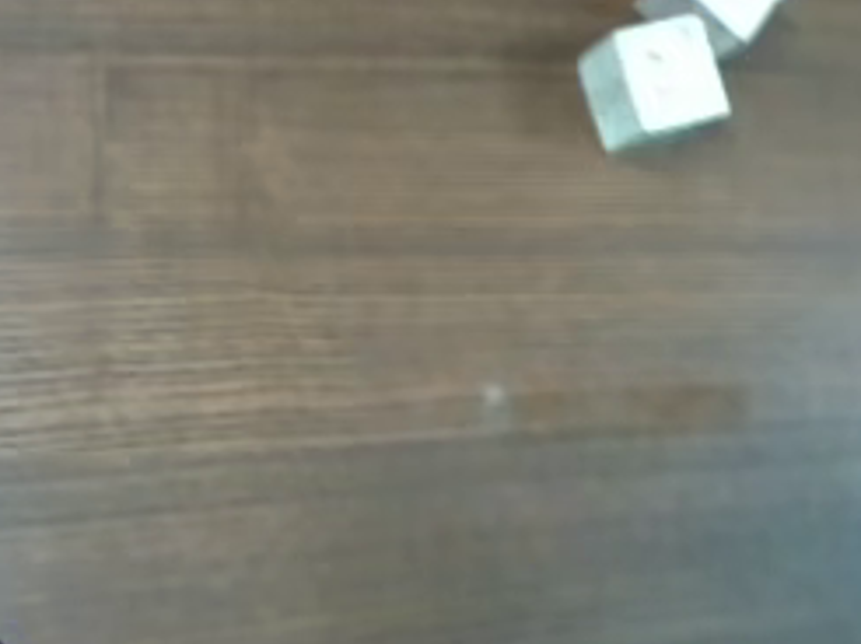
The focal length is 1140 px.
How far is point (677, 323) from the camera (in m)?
0.353
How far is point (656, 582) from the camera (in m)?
0.340
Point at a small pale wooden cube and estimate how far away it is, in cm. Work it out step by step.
Position in the image: (652, 82)
Endpoints: (588, 104), (715, 62)
Size in pixels = sqrt((715 - 588)^2 + (104 - 62)^2) = 134 px
Actual size ≈ 3.9 cm
Depth = focal length * actual size / size in pixels = 1140 * 3.9 / 134 = 33.2 cm
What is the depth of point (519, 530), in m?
0.325
